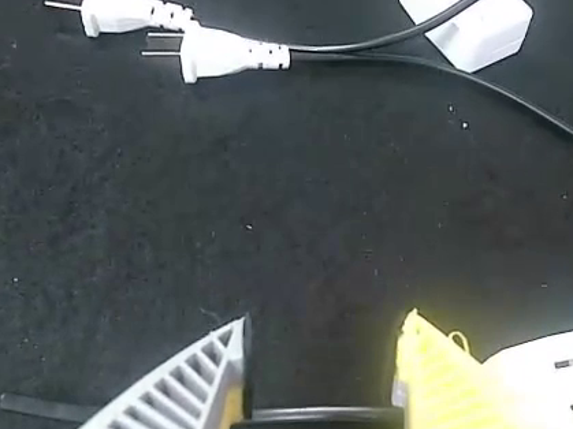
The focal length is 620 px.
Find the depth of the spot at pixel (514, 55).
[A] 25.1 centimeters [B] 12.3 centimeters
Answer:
[A] 25.1 centimeters
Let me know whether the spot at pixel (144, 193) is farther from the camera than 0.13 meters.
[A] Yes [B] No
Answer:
[A] Yes
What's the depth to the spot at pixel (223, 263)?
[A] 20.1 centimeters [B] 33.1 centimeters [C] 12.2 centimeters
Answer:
[A] 20.1 centimeters
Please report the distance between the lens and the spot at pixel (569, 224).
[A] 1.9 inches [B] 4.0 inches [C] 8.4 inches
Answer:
[C] 8.4 inches
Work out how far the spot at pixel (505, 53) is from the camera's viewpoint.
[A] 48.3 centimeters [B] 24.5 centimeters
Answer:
[B] 24.5 centimeters
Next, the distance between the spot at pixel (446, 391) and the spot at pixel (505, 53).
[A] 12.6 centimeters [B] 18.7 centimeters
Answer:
[B] 18.7 centimeters
